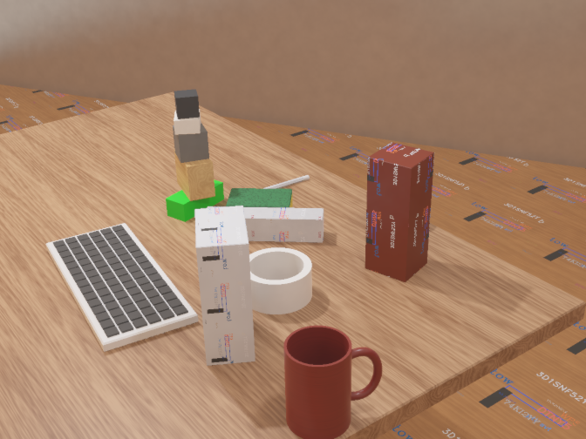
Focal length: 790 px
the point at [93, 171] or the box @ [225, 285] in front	box @ [225, 285]
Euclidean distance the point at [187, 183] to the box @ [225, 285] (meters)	0.41
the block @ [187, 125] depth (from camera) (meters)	1.26
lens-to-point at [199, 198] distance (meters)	1.31
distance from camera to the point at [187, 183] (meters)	1.30
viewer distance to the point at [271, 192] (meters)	1.31
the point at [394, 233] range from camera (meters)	1.11
